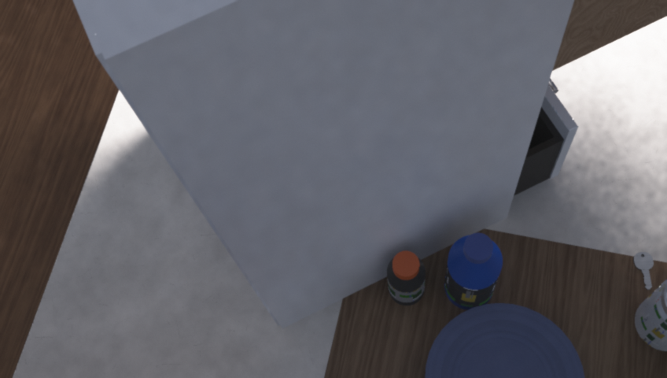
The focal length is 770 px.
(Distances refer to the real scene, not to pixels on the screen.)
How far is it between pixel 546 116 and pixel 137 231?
53.4 cm

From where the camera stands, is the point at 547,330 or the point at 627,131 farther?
the point at 627,131

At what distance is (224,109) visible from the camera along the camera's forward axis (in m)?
0.485

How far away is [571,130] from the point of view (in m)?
0.855

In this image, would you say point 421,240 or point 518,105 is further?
point 421,240

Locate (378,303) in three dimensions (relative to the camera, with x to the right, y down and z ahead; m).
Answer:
(0.055, 0.139, 0.942)

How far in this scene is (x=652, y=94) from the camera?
102.1 cm

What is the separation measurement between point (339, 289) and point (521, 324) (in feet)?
0.711

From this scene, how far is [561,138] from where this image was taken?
878mm

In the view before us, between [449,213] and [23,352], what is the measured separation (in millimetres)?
553

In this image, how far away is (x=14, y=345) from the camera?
1.890 m

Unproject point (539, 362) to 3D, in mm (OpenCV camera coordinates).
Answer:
(237, 200, 893)

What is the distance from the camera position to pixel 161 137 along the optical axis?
0.479 meters

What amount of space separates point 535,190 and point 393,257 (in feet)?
0.729

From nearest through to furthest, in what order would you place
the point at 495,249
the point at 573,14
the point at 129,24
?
1. the point at 129,24
2. the point at 573,14
3. the point at 495,249

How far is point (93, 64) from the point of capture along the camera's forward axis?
2.198 meters

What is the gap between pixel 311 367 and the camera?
0.921 metres
